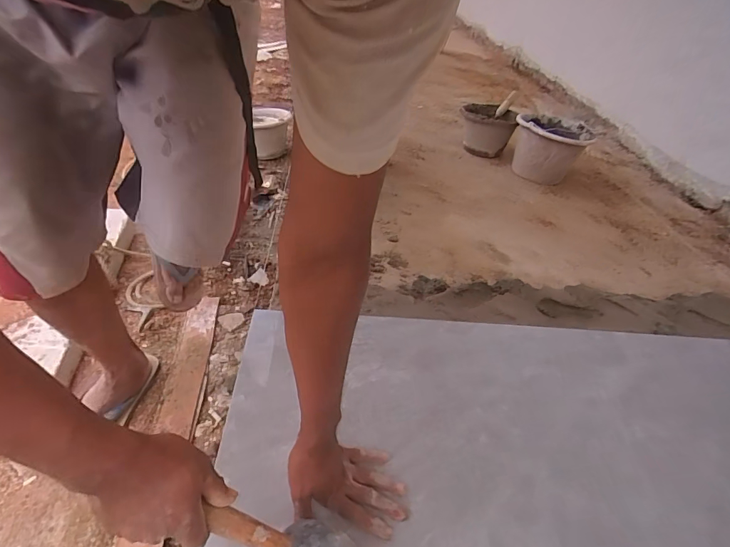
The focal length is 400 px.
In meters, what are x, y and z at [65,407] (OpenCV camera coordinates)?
(-0.218, 0.097, 0.291)

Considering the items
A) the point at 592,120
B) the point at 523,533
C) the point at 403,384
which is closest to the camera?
the point at 523,533

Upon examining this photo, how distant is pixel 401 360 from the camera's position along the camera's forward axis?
0.701m

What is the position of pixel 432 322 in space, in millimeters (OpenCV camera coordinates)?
(134, 97, 797)

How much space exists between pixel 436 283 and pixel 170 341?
0.642 metres

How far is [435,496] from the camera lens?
0.535 m

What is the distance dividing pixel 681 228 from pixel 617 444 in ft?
3.375

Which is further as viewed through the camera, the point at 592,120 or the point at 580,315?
the point at 592,120

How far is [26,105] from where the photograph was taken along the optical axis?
1.440 feet

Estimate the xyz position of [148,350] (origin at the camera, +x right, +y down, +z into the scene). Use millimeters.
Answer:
(-491, 174, 907)

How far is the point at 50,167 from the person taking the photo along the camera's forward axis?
1.562ft

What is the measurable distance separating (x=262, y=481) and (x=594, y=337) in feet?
2.185

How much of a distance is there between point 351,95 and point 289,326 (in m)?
0.243

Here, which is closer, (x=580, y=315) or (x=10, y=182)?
(x=10, y=182)

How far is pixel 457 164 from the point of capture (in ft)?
5.326

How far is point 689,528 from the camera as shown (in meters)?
0.576

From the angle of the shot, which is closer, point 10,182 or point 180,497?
point 180,497

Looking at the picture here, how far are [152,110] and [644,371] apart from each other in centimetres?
91.1

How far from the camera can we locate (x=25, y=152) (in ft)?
1.470

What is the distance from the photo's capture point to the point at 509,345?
78.1cm

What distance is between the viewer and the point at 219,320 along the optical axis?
3.269 ft

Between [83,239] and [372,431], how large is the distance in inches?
19.43

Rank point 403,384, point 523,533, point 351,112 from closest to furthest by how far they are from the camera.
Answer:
point 351,112 < point 523,533 < point 403,384
